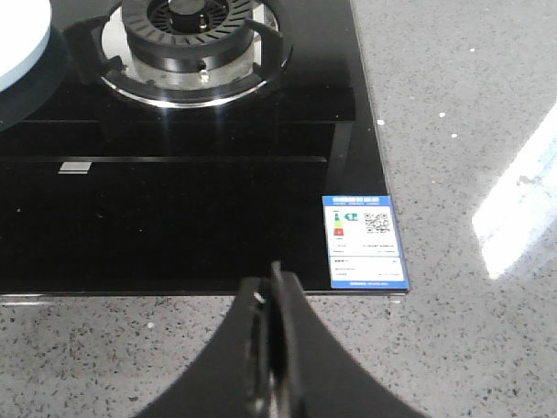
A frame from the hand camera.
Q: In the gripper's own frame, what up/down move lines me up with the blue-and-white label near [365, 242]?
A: Down 2.5 inches
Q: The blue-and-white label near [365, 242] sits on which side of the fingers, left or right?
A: Right
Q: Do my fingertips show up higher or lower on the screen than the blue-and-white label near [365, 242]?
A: Lower
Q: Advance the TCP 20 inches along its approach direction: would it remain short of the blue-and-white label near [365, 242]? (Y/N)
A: N
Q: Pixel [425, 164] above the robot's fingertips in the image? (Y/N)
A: Y
